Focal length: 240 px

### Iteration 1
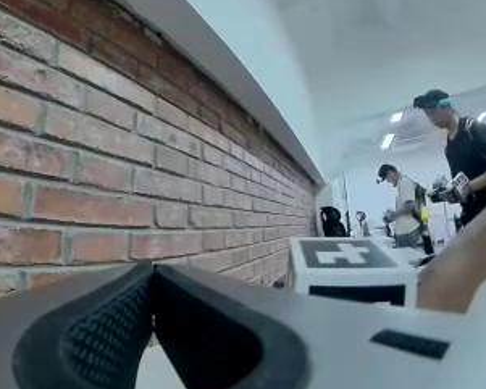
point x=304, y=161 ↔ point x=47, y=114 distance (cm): 179
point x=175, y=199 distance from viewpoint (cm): 53

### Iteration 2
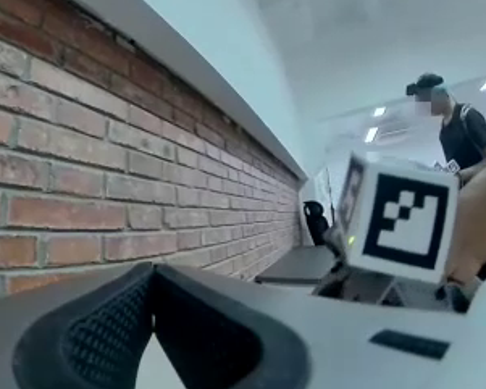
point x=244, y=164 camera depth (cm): 124
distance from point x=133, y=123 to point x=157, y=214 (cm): 22
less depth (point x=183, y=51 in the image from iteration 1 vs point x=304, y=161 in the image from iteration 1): point x=183, y=51 in the image from iteration 1
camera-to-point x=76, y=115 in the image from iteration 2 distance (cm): 35
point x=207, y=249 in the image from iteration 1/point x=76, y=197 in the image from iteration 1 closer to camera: point x=76, y=197 in the image from iteration 1
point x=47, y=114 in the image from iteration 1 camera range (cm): 25
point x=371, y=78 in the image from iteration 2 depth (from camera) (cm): 282
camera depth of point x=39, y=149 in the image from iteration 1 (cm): 24
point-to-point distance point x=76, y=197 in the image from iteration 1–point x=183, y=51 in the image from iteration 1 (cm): 46
